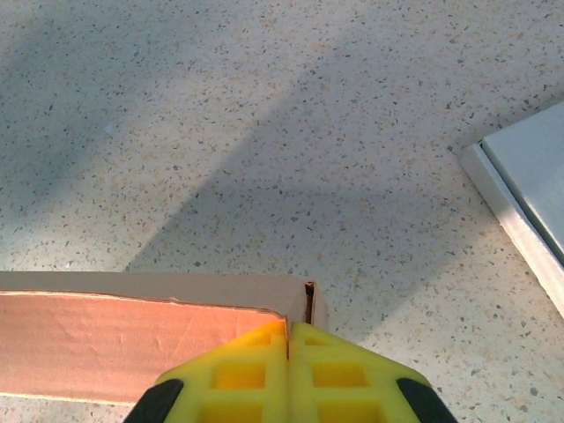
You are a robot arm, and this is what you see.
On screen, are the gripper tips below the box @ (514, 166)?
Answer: Yes
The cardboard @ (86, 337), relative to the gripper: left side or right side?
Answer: Left
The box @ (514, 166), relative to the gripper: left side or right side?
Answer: Right
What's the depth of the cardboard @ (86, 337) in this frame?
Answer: 5 in
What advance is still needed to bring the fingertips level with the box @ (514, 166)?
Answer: 4 in
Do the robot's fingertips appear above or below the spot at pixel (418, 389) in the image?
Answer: Above
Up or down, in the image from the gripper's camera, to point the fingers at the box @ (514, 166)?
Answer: Up
